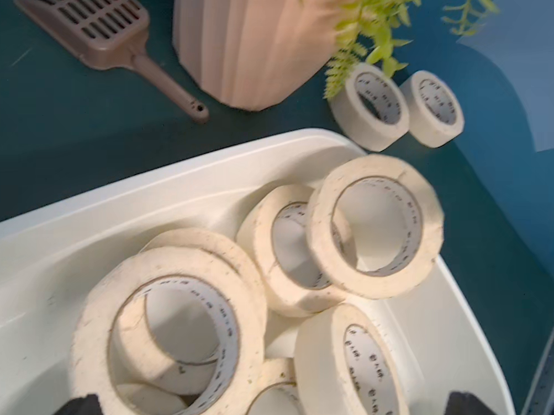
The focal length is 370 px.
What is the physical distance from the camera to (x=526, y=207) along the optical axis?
0.584 meters

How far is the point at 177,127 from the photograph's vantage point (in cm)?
35.5

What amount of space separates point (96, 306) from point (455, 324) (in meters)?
0.316

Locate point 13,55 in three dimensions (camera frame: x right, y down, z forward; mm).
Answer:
(-221, -120, 303)

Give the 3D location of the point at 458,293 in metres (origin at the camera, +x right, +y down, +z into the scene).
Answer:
(0.172, 0.076, 0.358)

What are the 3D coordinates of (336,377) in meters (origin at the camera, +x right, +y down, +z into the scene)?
(0.041, 0.109, 0.267)

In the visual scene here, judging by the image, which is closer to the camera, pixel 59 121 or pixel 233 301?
pixel 233 301

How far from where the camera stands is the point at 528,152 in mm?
548

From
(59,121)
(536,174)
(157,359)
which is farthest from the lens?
(536,174)

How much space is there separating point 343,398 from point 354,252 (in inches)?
5.25

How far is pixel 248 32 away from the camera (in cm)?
30.9

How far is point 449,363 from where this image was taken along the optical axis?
376mm

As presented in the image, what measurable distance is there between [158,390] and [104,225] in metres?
0.107

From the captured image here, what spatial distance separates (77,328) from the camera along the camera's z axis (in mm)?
203

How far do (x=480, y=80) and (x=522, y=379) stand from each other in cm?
38.5

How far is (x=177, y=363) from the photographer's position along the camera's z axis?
0.258 metres

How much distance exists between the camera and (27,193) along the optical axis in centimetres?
27.7

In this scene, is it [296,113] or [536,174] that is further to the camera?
[536,174]

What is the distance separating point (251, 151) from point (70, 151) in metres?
0.149

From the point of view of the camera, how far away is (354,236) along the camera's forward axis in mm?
362

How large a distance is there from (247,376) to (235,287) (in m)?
0.050

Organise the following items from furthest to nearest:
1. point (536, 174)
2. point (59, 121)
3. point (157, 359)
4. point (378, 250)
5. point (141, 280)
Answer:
point (536, 174)
point (378, 250)
point (59, 121)
point (157, 359)
point (141, 280)

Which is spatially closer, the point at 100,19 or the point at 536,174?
the point at 100,19
